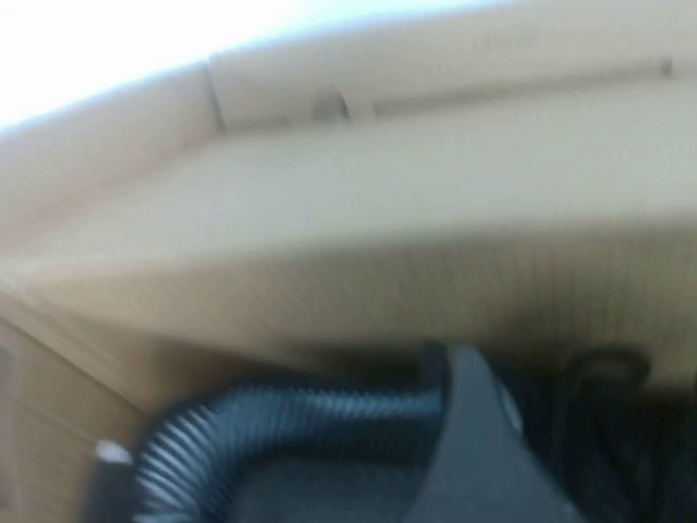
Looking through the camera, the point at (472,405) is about 8.7 cm away.
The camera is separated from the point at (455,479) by 6.4 cm.
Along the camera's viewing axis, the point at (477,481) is 6.4 cm out.
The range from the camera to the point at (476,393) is 9.1 cm.
